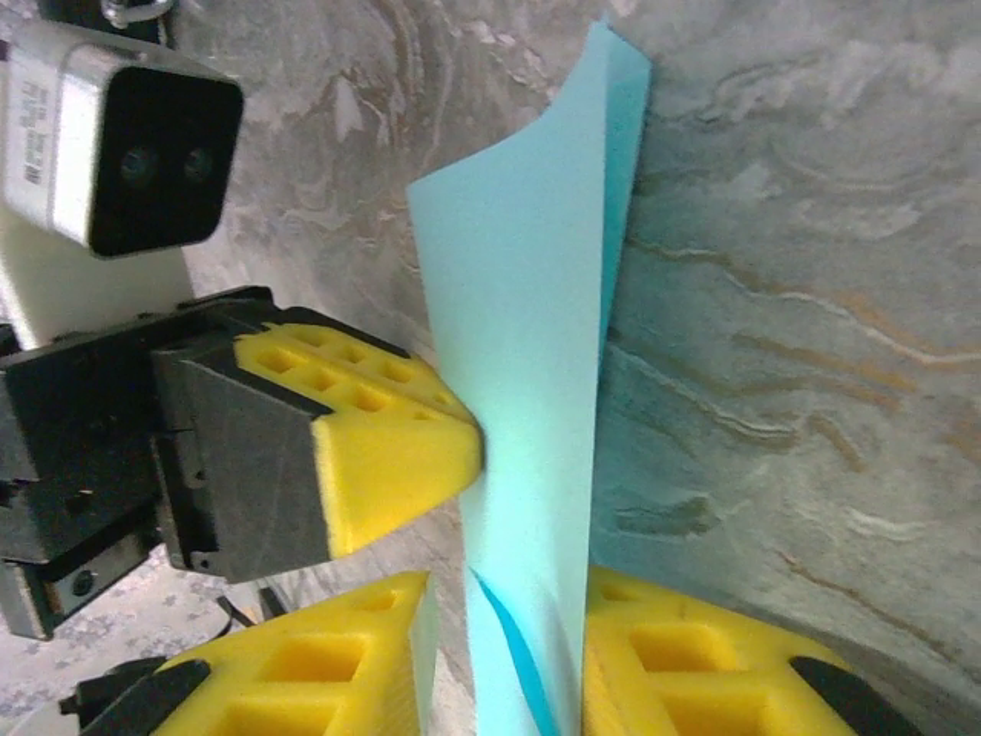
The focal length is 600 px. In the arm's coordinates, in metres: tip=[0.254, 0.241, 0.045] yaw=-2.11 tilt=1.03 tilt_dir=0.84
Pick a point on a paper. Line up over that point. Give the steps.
Paper: pixel (518, 223)
Going straight down, the gripper lands at: (639, 537)
Offset right in the image ≈ -0.027 m
Offset up in the image ≈ 0.055 m
Image right, in the arm's axes = (cos(yaw), sin(yaw)) = (cos(-2.11), sin(-2.11)) = (-0.513, -0.858)
Image up, in the arm's axes = (-sin(yaw), cos(yaw)) = (0.858, -0.513)
Move = offset right × image right + offset up × image up = -0.027 × (-0.513, -0.858) + 0.055 × (0.858, -0.513) = (0.061, -0.005) m
Goal = tip + move = (0.254, 0.241) + (0.061, -0.005) = (0.315, 0.236) m
Length of the move = √(0.061² + (-0.005)²) = 0.061 m
Lined up already (within 0.02 m)? 0.061 ≥ 0.02, so no
